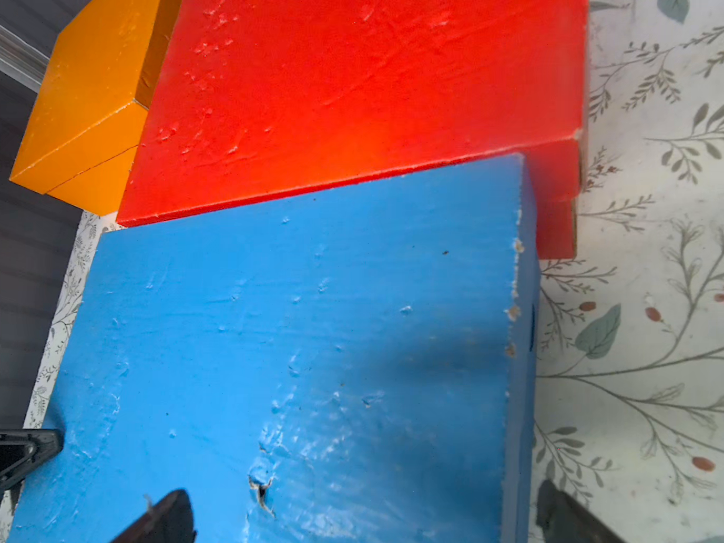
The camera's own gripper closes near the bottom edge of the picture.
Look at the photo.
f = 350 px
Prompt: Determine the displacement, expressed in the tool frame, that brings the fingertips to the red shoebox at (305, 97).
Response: left by 0.041 m, up by 0.099 m, forward by 0.173 m

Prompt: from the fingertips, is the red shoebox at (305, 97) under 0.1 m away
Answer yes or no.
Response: no

